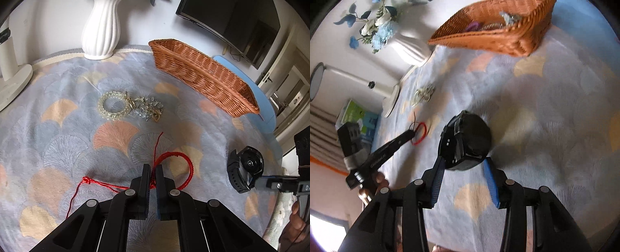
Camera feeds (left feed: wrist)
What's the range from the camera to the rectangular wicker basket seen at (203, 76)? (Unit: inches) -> 8.9 inches
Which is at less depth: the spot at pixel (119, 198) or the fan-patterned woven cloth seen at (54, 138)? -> the spot at pixel (119, 198)
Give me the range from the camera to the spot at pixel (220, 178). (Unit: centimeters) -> 14.7 centimeters
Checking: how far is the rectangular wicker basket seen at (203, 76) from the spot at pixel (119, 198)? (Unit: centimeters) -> 24.5 centimeters
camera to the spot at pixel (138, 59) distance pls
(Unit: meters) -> 0.285 meters
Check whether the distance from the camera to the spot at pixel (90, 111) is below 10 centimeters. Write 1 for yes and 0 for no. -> 0
